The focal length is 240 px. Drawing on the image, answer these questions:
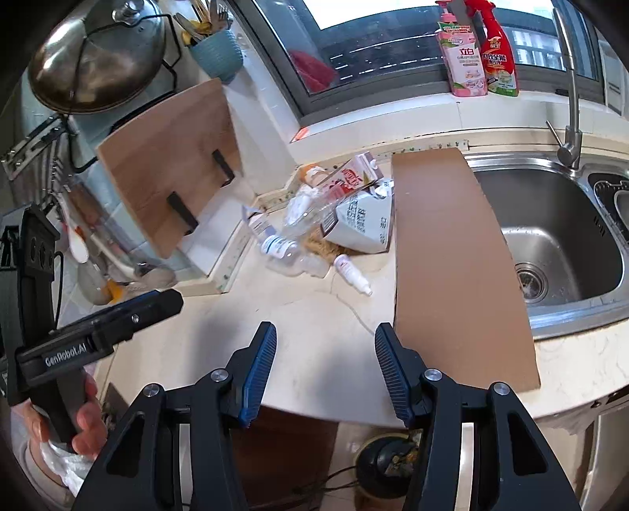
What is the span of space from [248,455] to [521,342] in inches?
26.03

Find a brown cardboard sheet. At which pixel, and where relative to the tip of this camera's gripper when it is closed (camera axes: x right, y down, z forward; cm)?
(452, 256), offset (21.2, -5.5, 22.6)

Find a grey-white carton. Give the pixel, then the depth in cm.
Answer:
(362, 224), 40.7 cm

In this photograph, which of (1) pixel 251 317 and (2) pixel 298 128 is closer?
(1) pixel 251 317

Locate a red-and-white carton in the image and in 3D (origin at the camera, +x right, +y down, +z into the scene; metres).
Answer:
(350, 181), at (0.058, -0.176, 0.473)

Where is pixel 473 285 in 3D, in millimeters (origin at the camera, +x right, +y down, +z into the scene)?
(222, 27, 306)

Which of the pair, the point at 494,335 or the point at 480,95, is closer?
the point at 494,335

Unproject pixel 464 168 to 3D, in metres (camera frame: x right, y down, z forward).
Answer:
(0.344, -0.239, 0.479)

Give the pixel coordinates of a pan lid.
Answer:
(98, 63)

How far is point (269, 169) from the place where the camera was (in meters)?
0.647

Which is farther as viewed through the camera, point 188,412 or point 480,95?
point 480,95

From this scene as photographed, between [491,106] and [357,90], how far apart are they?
439mm

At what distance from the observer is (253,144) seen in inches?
23.17

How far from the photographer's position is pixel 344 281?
43.5 cm

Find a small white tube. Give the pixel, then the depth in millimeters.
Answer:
(352, 274), 409 millimeters

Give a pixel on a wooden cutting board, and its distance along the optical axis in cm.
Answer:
(169, 165), 38.5 cm

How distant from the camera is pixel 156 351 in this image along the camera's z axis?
1.804 feet

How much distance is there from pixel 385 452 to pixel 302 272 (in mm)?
789

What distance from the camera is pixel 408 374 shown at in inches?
3.08

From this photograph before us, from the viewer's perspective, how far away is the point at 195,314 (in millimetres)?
574

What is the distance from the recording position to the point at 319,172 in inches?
25.65

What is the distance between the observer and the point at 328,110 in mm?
710

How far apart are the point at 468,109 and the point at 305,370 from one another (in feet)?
2.487
